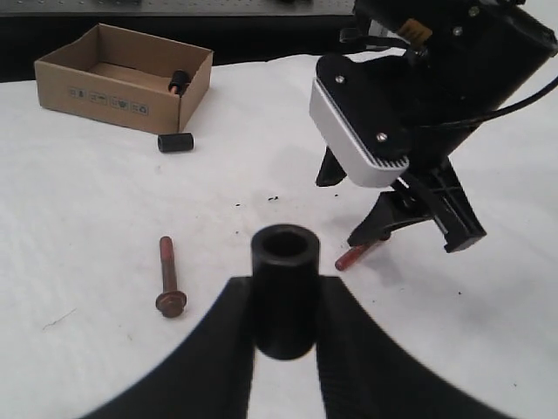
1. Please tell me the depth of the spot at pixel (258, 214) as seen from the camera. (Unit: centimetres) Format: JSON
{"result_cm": 37.6}
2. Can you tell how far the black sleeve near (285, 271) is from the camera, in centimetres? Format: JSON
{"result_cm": 10.2}
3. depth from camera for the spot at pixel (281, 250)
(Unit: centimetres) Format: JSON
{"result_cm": 11.4}
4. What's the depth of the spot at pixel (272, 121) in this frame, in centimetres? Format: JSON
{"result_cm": 51.9}
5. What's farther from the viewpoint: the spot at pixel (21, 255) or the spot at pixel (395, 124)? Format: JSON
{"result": "spot at pixel (21, 255)"}
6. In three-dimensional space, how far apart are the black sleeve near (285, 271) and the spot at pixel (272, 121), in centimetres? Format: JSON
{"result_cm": 43.0}
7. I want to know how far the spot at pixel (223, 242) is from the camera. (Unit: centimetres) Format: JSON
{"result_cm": 34.1}
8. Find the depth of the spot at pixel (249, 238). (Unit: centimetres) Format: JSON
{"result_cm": 35.0}
